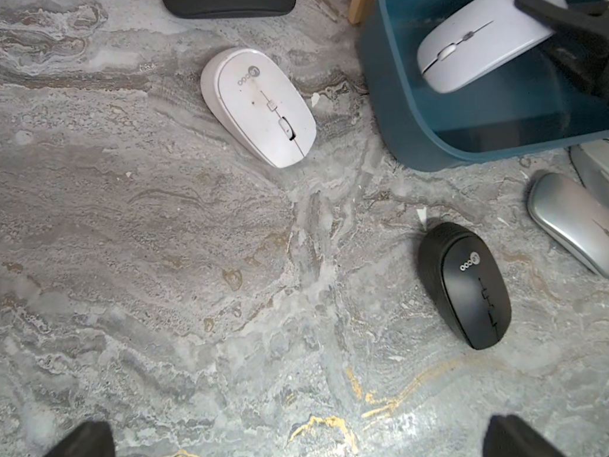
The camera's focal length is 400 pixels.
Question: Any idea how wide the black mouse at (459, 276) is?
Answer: It measures about 0.057 metres.

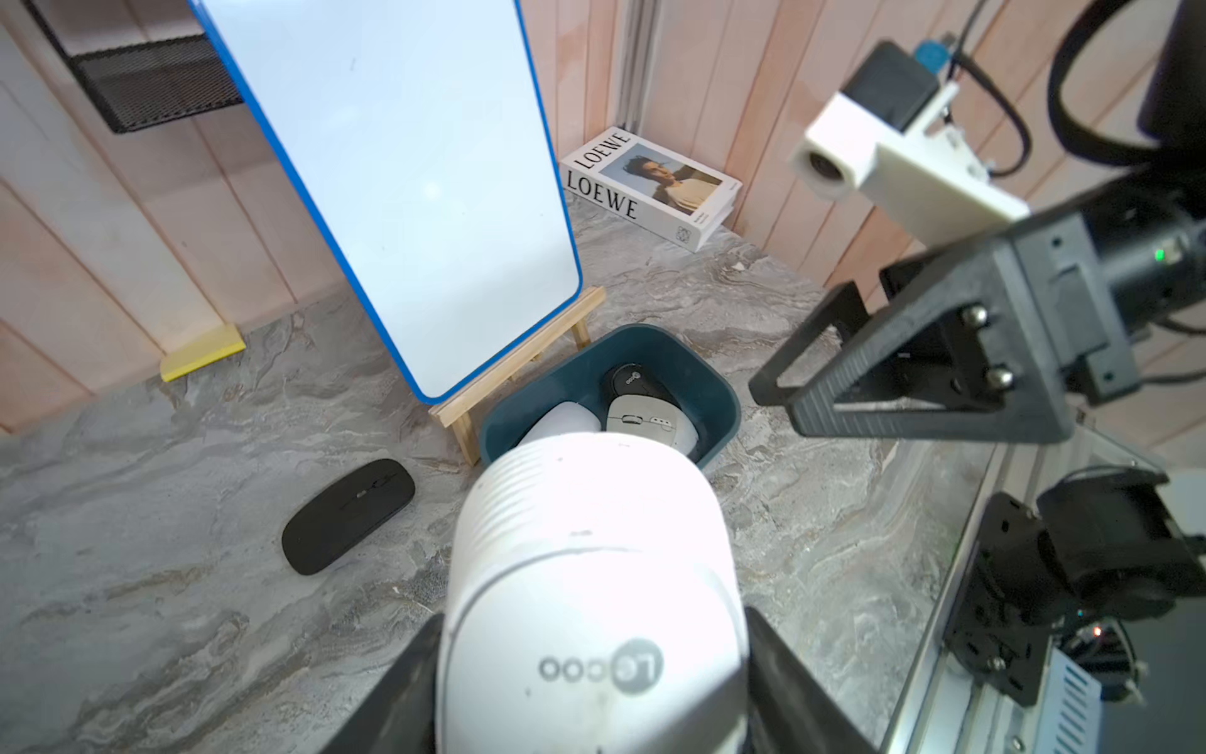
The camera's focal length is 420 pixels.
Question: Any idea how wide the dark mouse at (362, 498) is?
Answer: It measures about 0.057 metres.

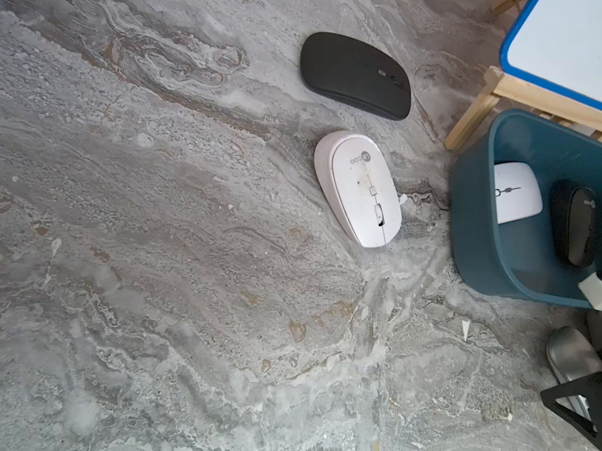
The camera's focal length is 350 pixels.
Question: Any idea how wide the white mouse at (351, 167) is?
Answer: It measures about 0.056 metres.

